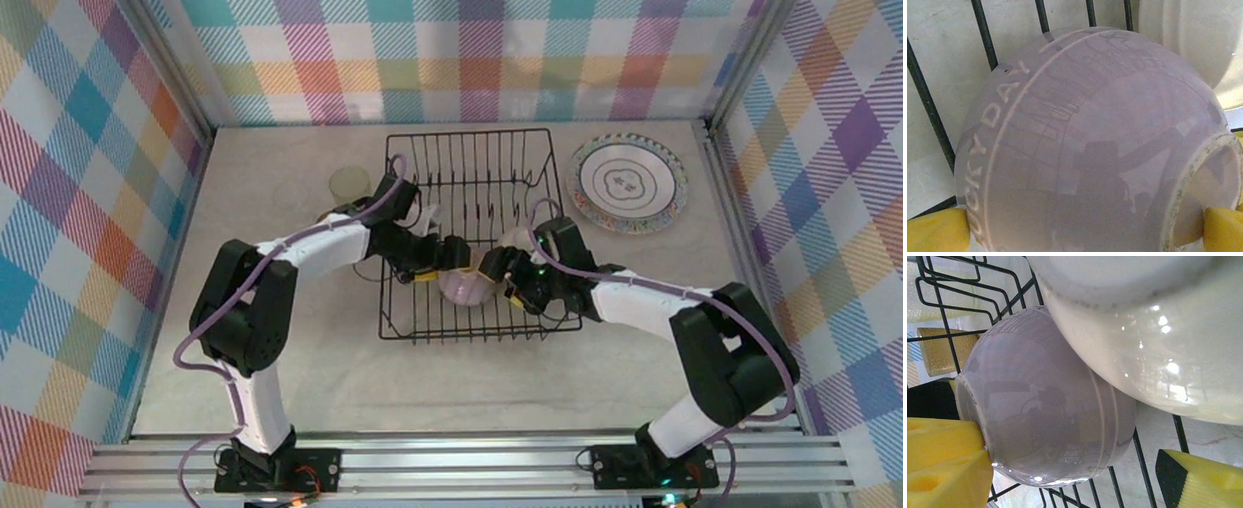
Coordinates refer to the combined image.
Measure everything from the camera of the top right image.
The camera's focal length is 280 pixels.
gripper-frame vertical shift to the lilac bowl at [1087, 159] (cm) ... up by 3.1
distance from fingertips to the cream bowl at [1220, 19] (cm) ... 10.1
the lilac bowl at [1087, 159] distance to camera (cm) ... 7.3
